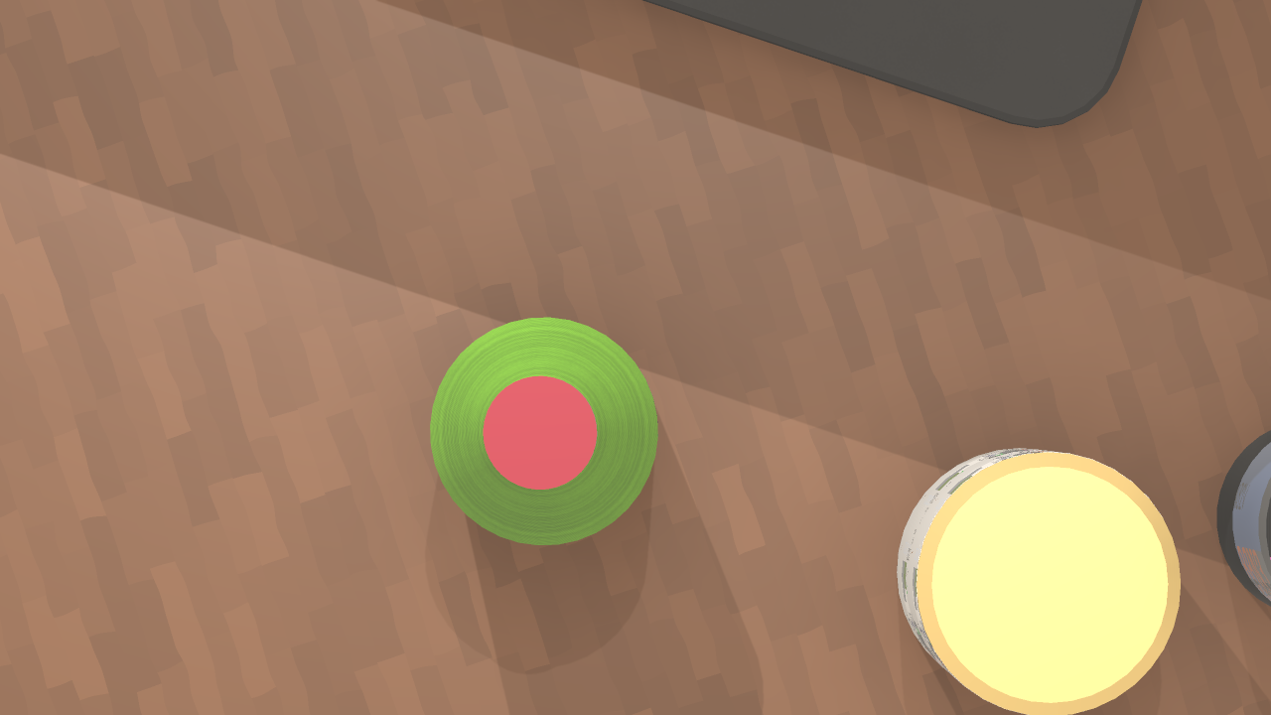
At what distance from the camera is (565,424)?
1.270 m

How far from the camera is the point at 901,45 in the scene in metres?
1.447

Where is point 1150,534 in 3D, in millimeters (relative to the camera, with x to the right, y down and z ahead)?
(144, 49, 1345)

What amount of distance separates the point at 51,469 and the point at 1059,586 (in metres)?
0.316

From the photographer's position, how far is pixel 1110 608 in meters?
1.345

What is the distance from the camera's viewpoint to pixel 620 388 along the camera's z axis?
4.304 ft

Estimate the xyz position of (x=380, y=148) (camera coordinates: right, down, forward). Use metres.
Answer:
(-0.077, -0.063, 1.457)

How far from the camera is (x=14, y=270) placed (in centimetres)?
145.6

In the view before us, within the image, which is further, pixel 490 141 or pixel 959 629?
pixel 490 141

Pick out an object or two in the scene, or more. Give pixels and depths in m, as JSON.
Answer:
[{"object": "can", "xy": [1040, 580], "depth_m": 1.345}]

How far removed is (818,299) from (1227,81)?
0.140 metres

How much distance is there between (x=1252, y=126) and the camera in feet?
4.779

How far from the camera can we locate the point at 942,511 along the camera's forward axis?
1.349 metres

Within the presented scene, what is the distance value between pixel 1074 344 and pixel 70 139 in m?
0.310

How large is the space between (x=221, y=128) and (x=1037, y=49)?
247mm

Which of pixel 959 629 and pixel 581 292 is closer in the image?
pixel 959 629

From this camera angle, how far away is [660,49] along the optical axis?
1457 millimetres

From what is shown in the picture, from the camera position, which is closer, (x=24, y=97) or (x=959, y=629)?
(x=959, y=629)
